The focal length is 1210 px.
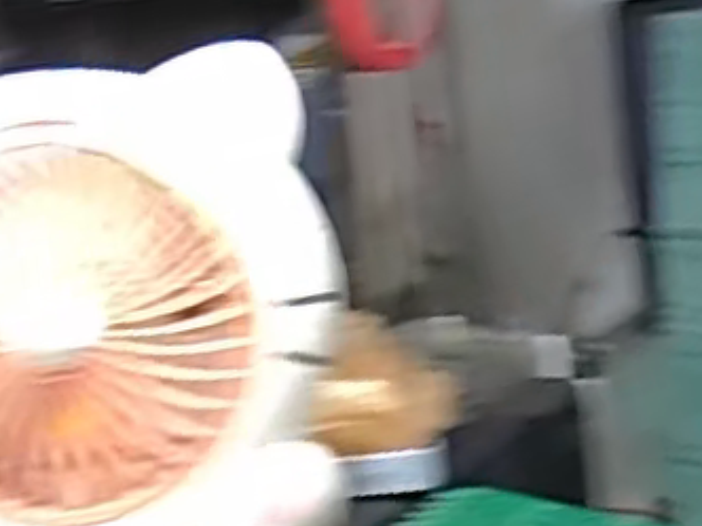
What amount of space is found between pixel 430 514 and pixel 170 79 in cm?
26.6

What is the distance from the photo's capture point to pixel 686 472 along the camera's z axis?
0.865 m

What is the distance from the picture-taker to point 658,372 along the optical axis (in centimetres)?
87.2

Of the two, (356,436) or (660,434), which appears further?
(660,434)

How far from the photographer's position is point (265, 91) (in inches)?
23.87

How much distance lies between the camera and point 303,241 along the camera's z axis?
60.8 cm

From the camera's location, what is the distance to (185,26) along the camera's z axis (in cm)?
250.2

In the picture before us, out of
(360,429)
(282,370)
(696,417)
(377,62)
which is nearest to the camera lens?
(282,370)

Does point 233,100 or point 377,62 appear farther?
point 377,62

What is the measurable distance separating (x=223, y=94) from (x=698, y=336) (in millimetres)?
409

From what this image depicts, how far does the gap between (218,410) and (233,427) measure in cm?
1.1

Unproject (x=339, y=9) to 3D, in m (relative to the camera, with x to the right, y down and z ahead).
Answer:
(-0.009, -0.199, 0.936)

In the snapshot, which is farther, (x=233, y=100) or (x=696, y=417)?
(x=696, y=417)

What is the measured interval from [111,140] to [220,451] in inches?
6.37

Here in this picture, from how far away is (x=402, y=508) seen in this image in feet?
2.208

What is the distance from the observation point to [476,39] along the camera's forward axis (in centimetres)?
195.0

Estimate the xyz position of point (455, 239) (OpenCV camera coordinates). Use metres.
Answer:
(0.174, -0.040, 2.029)

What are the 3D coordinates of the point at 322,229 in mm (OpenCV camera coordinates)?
(-14, -17, 613)

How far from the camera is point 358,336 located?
763 millimetres

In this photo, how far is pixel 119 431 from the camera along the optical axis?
0.606m

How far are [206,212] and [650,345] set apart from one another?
405 millimetres

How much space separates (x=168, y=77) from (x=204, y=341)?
133 millimetres

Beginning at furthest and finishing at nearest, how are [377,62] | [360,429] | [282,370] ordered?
[377,62] > [360,429] > [282,370]
